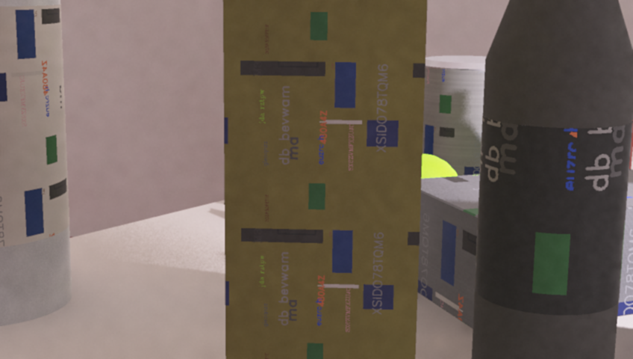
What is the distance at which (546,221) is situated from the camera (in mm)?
388

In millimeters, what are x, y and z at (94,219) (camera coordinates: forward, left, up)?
(4161, 932, -168)

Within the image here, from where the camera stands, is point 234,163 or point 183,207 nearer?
point 234,163

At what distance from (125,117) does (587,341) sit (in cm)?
376.7

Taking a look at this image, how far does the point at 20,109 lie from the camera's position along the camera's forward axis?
476mm

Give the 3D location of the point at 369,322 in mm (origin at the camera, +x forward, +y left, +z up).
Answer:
(348, -18, -50)

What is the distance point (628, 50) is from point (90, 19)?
12.451ft

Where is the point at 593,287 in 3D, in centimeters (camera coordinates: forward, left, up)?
(39.5, -11.0, -4.3)

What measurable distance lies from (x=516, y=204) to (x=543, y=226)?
13 mm

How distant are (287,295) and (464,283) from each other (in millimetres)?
172

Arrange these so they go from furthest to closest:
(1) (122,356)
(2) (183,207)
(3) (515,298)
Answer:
(2) (183,207) > (1) (122,356) > (3) (515,298)

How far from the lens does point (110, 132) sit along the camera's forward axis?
4.070 metres

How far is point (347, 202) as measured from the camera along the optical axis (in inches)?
13.38

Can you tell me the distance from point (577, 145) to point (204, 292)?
241 millimetres

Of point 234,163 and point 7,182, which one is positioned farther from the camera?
point 7,182

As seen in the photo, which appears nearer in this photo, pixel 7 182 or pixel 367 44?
pixel 367 44

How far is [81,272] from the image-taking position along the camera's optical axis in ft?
1.895

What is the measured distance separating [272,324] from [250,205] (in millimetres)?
43

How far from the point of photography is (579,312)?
39.5 cm

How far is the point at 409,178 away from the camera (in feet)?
1.106

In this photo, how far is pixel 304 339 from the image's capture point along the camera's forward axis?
35.0cm

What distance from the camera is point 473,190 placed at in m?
0.538

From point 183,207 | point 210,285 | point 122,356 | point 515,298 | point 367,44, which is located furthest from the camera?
point 183,207
